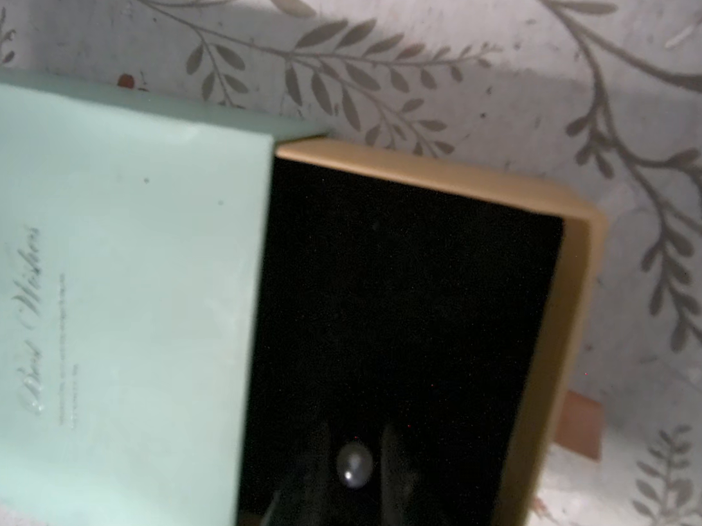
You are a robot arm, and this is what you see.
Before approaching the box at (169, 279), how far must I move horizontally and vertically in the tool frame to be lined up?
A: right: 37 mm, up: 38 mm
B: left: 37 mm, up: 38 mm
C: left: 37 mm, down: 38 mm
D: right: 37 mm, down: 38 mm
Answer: B
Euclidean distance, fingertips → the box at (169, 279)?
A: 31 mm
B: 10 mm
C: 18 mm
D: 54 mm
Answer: D
